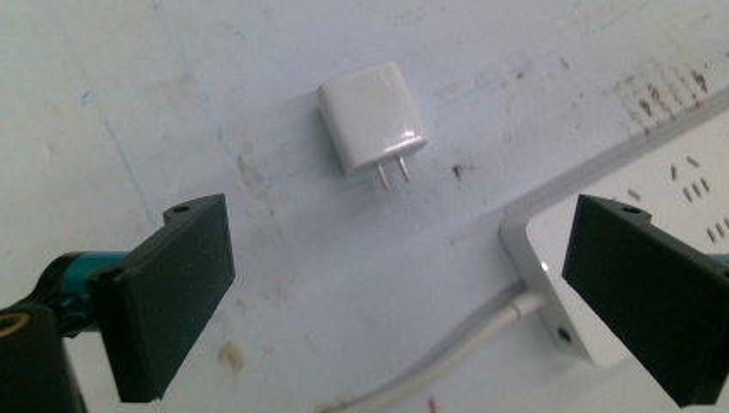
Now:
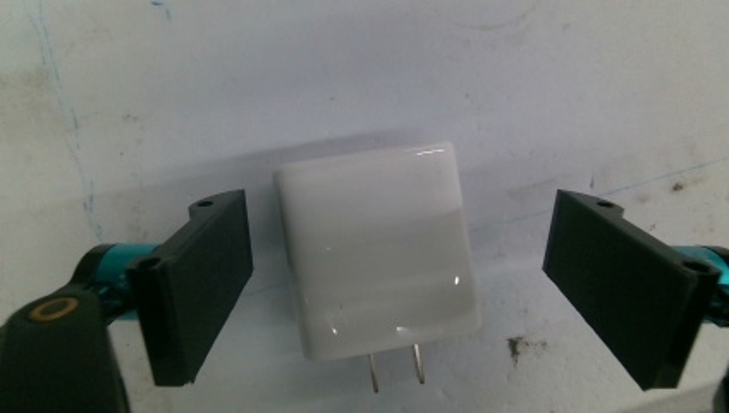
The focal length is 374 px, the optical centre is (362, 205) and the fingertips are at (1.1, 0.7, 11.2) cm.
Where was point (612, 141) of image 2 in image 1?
[481, 59]
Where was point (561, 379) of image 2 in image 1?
[486, 185]
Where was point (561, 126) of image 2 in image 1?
[453, 56]
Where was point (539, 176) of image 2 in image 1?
[447, 82]
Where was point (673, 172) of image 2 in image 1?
[516, 69]
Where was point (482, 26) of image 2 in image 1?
[401, 15]
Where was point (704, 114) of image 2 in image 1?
[523, 38]
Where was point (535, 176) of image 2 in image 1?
[446, 82]
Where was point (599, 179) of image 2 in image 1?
[479, 79]
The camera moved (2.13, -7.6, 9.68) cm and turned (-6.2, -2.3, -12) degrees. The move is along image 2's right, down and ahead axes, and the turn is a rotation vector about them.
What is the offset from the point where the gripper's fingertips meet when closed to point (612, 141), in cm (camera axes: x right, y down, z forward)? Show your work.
In image 1: (481, 59)
Lens distortion: small
Without the rotation = (481, 59) rotated by (6.2, 2.3, 12) degrees = (538, 40)
Disparity in y = 40 − 141 = -101 px
Pixels from centre = 40 − 205 = -165 px
Depth = (focal length × move down − pixels from centre × move ahead) ÷ disparity = (374 × (-7.6) − (-165) × 9.68) ÷ (-101) = (-2842.4 − (-1597.2)) ÷ (-101) = -1245.2 ÷ (-101) = 12.3 cm
Right of the camera = (x − centre x) × depth ÷ focal length = (612 − 362) × 12.3 ÷ 374 = 8.2 cm
Down from the camera = (y − centre y) × depth ÷ focal length = (141 − 205) × 12.3 ÷ 374 = -2.1 cm
Offset = (right, down, depth) − fingertips = (8.2, -2.1, 12.3) − (1.1, 0.7, 11.2) = (7.1, -2.8, 1.1) cm
Is that point where the fingertips would close? no
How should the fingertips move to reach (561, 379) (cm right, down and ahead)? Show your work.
In image 1: (486, 185)
Lens distortion: small
Without the rotation = (486, 185) rotated by (6.2, 2.3, 12) degrees = (510, 172)
Disparity in y = 172 − 379 = -207 px
Pixels from centre = 172 − 205 = -33 px
Depth = (focal length × move down − pixels from centre × move ahead) ÷ disparity = (374 × (-7.6) − (-33) × 9.68) ÷ (-207) = (-2842.4 − (-319.44)) ÷ (-207) = -2522.96 ÷ (-207) = 12.2 cm
Right of the camera = (x − centre x) × depth ÷ focal length = (561 − 362) × 12.2 ÷ 374 = 6.5 cm
Down from the camera = (y − centre y) × depth ÷ focal length = (379 − 205) × 12.2 ÷ 374 = 5.7 cm
Offset = (right, down, depth) − fingertips = (6.5, 5.7, 12.2) − (1.1, 0.7, 11.2) = (5.4, 5.0, 1.0) cm
Is that point where the fingertips would close? no
